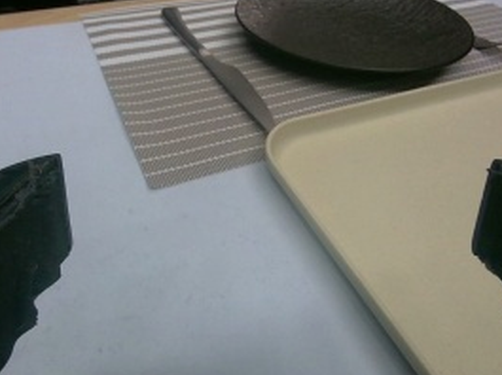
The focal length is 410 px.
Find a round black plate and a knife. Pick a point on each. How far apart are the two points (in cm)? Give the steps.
Round black plate: pixel (349, 23), depth ≈ 39.3 cm
Knife: pixel (228, 76), depth ≈ 31.9 cm
Gap in the image plane ≈ 13.2 cm
Depth gap = 39.3 − 31.9 = 7.4 cm
Total distance = √(gap in the image plane² + depth gap²) = √(13.2² + 7.4²) = 15.1 cm
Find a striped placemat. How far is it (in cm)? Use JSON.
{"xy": [196, 135], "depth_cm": 26.6}
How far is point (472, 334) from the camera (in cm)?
16.7
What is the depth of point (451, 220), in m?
0.21
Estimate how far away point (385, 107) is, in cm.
28.1
